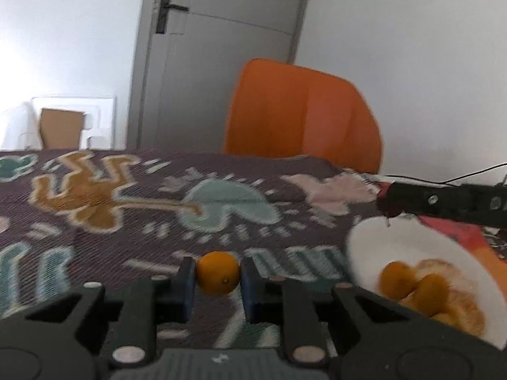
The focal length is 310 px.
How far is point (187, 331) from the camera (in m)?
0.197
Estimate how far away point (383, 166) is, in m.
1.066
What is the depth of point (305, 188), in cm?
41.6
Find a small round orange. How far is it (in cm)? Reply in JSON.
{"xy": [218, 278], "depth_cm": 12.8}
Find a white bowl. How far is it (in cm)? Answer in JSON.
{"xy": [380, 242], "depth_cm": 29.3}
